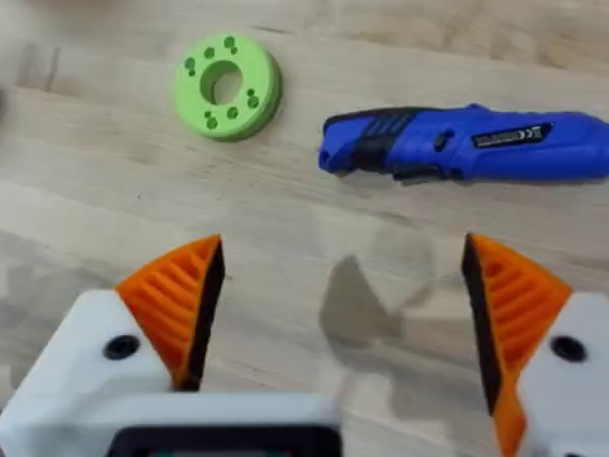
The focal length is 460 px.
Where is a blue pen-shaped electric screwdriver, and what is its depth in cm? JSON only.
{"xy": [478, 144], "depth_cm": 30.3}
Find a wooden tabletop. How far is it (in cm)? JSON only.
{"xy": [72, 191], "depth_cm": 42.5}
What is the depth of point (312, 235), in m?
0.367
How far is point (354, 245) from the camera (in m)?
0.358
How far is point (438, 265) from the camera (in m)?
0.342
